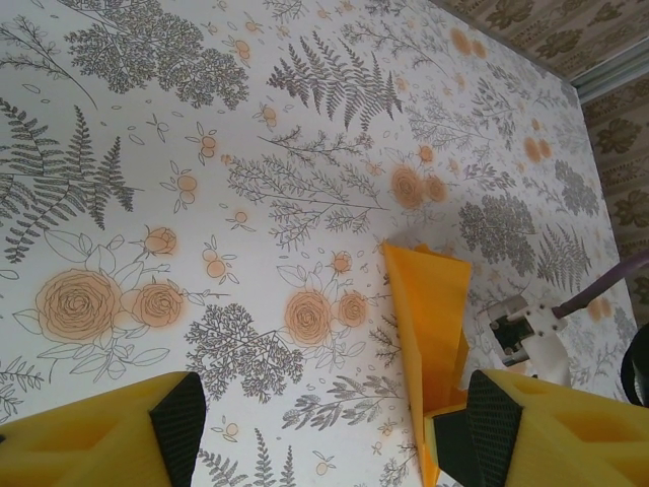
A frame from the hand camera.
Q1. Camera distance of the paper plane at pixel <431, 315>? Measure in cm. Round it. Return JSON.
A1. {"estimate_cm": 33}

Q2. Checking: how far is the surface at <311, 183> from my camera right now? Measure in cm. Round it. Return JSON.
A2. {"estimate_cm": 33}

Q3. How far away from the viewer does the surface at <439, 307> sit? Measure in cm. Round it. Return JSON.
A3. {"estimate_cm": 32}

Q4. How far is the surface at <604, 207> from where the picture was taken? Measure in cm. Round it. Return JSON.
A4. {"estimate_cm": 66}

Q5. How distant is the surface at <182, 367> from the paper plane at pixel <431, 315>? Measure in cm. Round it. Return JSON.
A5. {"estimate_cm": 20}

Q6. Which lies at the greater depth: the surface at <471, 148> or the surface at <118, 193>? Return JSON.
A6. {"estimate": "surface at <471, 148>"}

